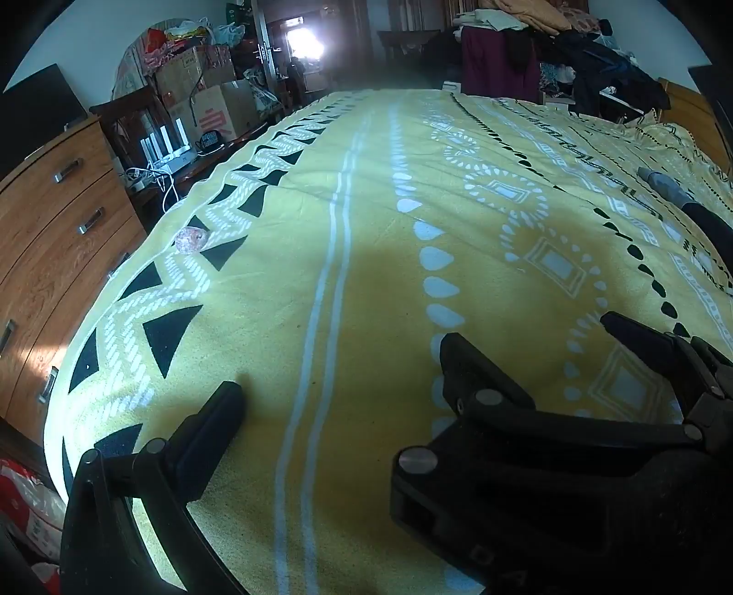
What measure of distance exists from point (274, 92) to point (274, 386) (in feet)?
7.723

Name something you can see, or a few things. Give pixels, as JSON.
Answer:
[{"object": "dresser", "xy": [55, 220]}]

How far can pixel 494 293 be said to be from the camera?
0.135 metres

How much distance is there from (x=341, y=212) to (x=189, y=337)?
137 mm

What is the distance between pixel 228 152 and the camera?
3.542ft

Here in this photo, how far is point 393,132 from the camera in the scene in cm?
40.2

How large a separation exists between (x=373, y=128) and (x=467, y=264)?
1.329 ft

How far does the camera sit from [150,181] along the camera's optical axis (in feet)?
2.732

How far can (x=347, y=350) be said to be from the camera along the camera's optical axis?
12.1 centimetres

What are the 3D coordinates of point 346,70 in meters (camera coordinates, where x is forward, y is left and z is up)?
(1.561, 0.150, 1.779)

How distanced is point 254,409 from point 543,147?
1.878ft

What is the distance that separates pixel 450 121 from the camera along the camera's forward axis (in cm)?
47.1

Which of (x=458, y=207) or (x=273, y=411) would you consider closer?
(x=273, y=411)

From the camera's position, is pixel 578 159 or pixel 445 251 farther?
pixel 578 159

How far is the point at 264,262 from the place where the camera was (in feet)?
0.554

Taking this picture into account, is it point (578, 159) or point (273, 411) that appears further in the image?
point (578, 159)

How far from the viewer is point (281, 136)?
421 millimetres

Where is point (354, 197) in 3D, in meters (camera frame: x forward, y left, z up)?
(0.221, 0.009, 0.090)
